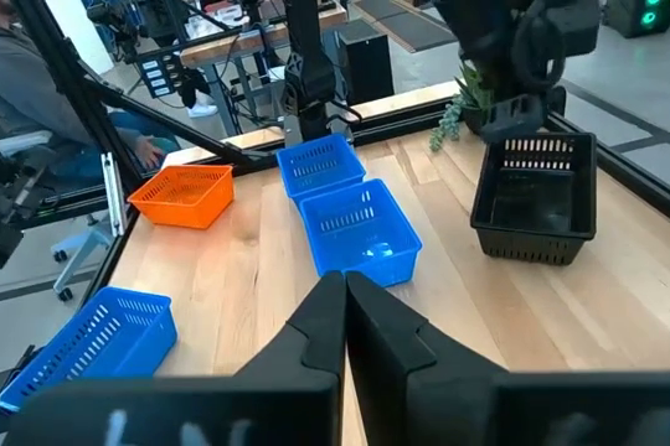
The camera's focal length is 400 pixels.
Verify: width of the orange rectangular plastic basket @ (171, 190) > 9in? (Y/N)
N.

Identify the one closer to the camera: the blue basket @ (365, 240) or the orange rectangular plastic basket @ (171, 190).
The blue basket.

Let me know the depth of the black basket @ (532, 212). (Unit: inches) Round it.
19in.

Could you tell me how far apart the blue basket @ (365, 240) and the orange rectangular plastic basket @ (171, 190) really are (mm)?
382mm.

